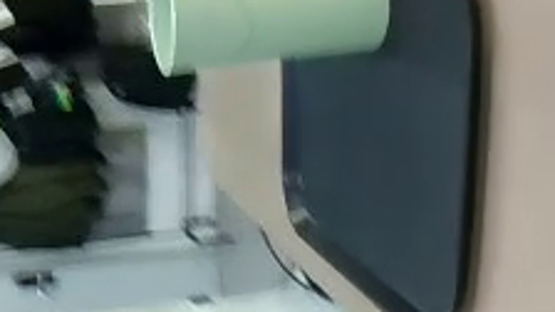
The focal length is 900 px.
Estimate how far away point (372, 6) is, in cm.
59.9
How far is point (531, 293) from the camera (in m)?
0.475
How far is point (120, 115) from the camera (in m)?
4.371
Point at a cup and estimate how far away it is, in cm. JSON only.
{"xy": [221, 8], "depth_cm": 56.8}
